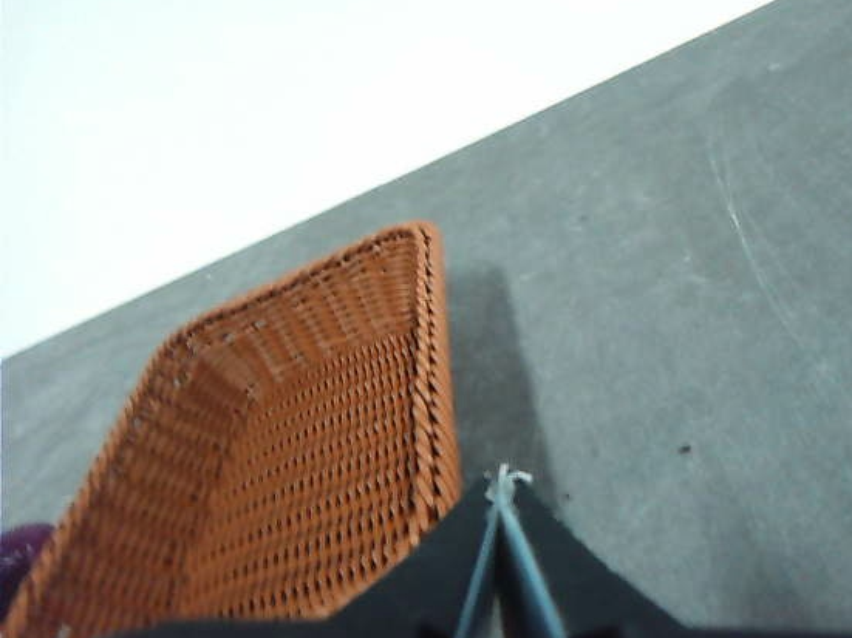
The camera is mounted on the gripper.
The depth of the wicker basket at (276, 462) is 15.3 inches.
To be in line with the wicker basket, the fingertips should slide 5.0 inches left.
